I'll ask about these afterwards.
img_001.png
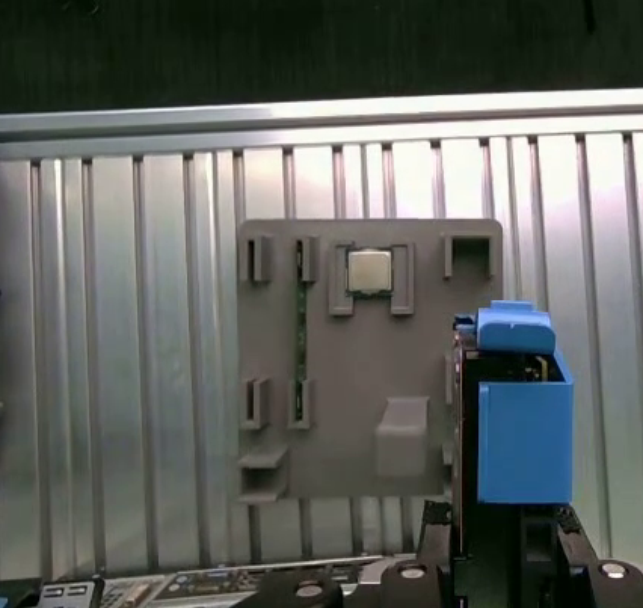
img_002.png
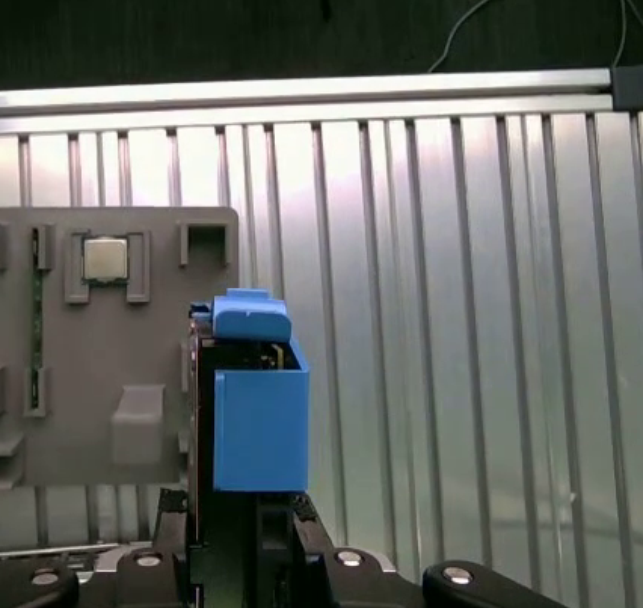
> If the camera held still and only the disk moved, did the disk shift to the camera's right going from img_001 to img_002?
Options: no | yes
no
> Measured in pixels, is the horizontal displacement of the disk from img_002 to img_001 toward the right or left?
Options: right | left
right
